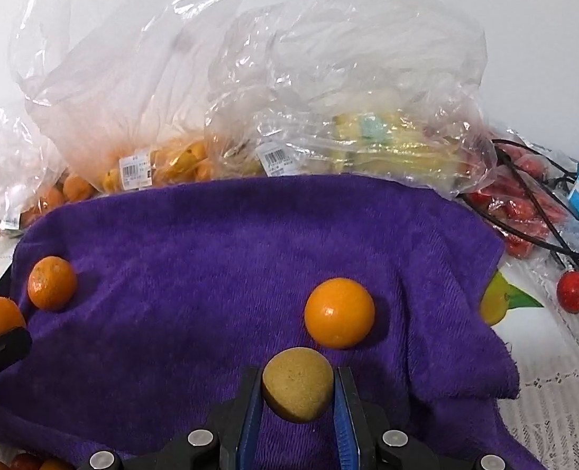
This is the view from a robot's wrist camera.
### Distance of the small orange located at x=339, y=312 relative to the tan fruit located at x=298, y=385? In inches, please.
1.9 inches

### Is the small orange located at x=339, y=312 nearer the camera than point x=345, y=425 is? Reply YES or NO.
NO

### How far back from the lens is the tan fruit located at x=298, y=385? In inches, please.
3.9 inches

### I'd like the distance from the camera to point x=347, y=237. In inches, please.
8.7 inches

